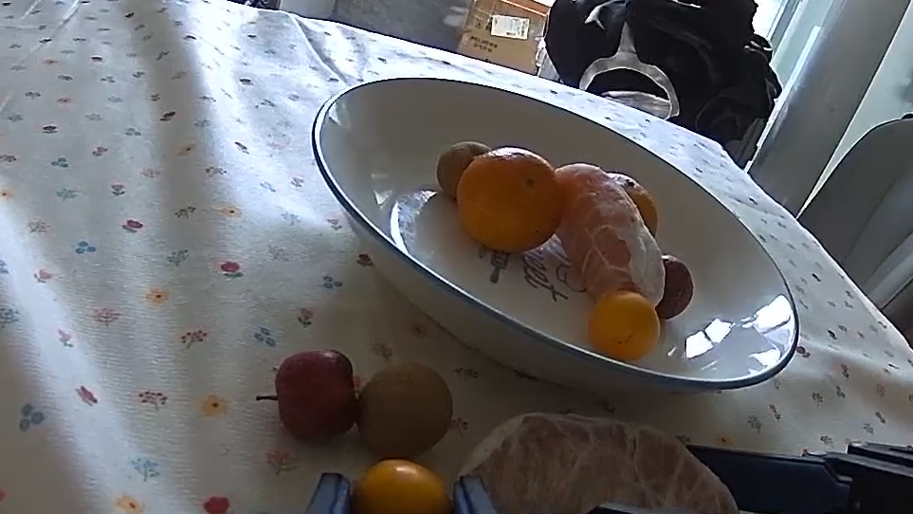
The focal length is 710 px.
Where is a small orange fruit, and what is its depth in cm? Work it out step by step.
Position in the image: (509, 198)
Endpoints: (493, 150), (524, 249)
Size in the image = sqrt((524 - 493)^2 + (249 - 150)^2) = 104 px
True size: about 4.1 cm
Depth = focal length * true size / size in the image = 710 * 4.1 / 104 = 28.0 cm
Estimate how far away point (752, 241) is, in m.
0.30
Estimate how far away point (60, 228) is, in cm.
22.8
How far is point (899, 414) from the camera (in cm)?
30.3
